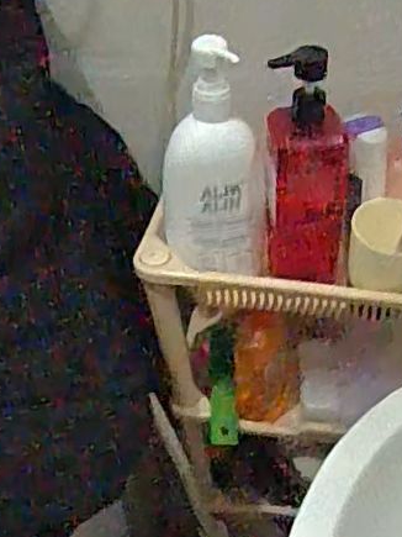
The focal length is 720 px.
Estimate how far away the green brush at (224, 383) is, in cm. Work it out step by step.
Edges: (223, 319), (223, 447)
Real size across the view ≈ 15.8 cm
Size in the image = 447 − 319 = 128 px
Distance from the camera = focal length × real size ÷ size in the image = 720 × 15.8 ÷ 128 = 88.9 cm
